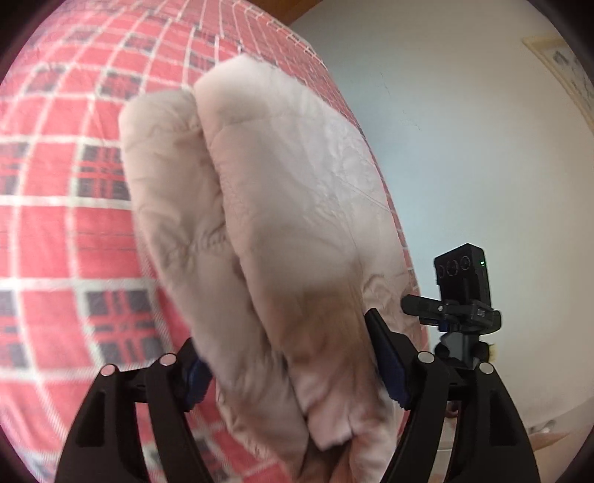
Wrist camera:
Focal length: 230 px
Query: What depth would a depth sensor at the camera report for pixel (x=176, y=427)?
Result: 4.3 centimetres
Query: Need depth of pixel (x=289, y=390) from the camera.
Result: 9.3 centimetres
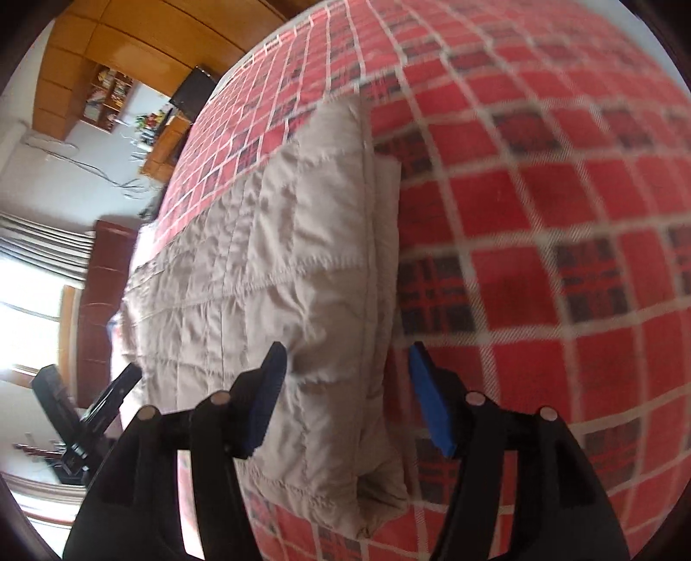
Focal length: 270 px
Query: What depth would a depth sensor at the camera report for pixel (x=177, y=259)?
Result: 24.9 centimetres
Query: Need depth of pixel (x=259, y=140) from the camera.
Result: 28.6 centimetres
